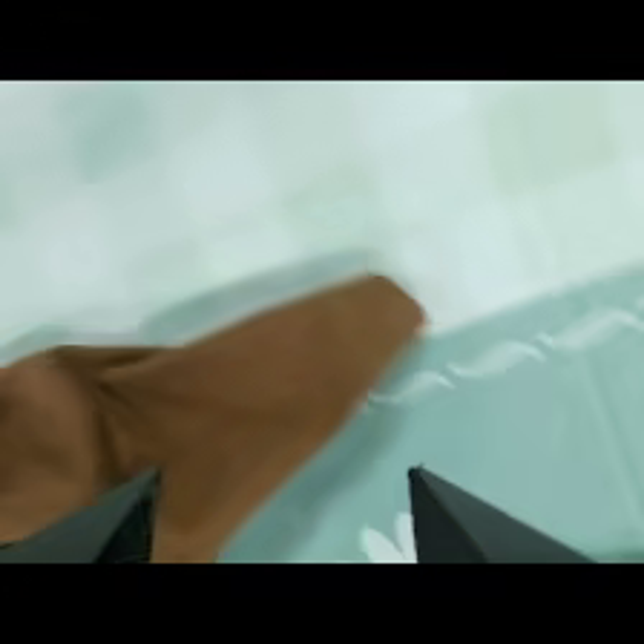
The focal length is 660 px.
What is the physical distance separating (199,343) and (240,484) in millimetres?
71

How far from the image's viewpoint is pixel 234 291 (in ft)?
0.978

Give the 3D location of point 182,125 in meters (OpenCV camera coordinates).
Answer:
(-0.042, -0.101, 0.285)

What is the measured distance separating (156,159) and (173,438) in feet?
0.431

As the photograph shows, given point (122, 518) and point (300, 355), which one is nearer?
point (122, 518)

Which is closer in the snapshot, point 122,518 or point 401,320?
point 122,518

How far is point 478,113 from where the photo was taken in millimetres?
249

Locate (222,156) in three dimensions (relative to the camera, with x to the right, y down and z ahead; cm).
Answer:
(-2.4, -8.6, 28.3)

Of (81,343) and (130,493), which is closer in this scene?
(130,493)

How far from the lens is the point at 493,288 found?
264 millimetres

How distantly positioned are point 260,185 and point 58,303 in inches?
4.76

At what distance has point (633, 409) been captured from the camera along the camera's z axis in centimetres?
26.0

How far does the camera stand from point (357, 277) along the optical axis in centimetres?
27.9

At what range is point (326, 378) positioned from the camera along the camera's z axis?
0.292 meters

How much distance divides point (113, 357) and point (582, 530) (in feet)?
0.739

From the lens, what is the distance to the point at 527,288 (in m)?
0.260

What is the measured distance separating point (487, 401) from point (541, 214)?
0.078 meters

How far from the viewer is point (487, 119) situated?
0.816 ft

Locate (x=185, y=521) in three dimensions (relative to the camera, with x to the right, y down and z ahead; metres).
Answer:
(-0.047, 0.082, 0.328)

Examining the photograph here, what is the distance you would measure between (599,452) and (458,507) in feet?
0.446

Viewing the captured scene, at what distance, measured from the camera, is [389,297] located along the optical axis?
0.903 ft
